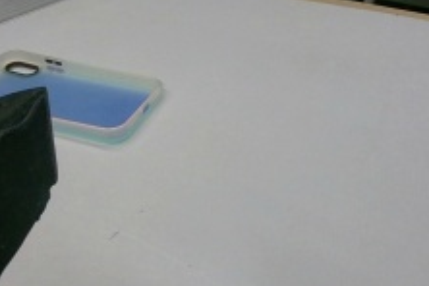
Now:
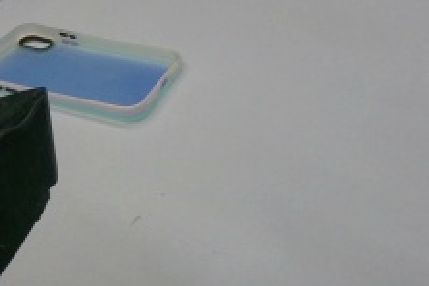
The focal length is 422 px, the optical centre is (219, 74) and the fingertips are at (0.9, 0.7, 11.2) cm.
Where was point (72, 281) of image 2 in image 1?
out of view
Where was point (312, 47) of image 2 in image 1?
[290, 78]
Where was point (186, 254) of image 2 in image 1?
[162, 267]
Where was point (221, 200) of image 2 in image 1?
[199, 216]
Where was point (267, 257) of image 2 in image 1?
[242, 271]
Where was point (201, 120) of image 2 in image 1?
[181, 143]
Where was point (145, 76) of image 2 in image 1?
[128, 101]
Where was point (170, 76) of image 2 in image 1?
[152, 101]
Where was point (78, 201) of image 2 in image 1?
[58, 217]
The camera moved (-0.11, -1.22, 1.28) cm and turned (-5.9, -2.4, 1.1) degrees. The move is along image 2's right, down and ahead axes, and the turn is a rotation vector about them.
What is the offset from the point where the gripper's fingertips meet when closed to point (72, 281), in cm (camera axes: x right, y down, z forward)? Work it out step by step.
Match in image 1: out of view, so can't triangulate
Estimated depth ≈ 18.0 cm
Right of the camera = (x - centre x) × depth / focal length = (72 - 219) × 18.0 / 422 = -6.3 cm
Down from the camera = (y - centre y) × depth / focal length = (281 - 74) × 18.0 / 422 = 8.8 cm
Offset = (right, down, depth) - fingertips = (-6.3, 8.8, 18.0) - (0.9, 0.7, 11.2) = (-7.2, 8.1, 6.8) cm
Between the fingers? no
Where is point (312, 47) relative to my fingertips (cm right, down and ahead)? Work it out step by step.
Match in image 1: (290, 78)
Lens distortion: small
With the camera's turn undone = (290, 78) rotated by (5.9, 2.4, -1.1) degrees = (308, 33)
Disparity in y = 33 - 47 = -14 px
Pixels from centre = 33 - 74 = -41 px
Depth = (focal length × move down - pixels from centre × move ahead) / disparity = (422 × (-1.22) - (-41) × 1.28) / (-14) = (-514.84 - (-52.48)) / (-14) = -462.36 / (-14) = 33.0 cm
Right of the camera = (x - centre x) × depth / focal length = (312 - 219) × 33.0 / 422 = 7.3 cm
Down from the camera = (y - centre y) × depth / focal length = (47 - 74) × 33.0 / 422 = -2.1 cm
Offset = (right, down, depth) - fingertips = (7.3, -2.1, 33.0) - (0.9, 0.7, 11.2) = (6.4, -2.8, 21.8) cm
Between the fingers? no
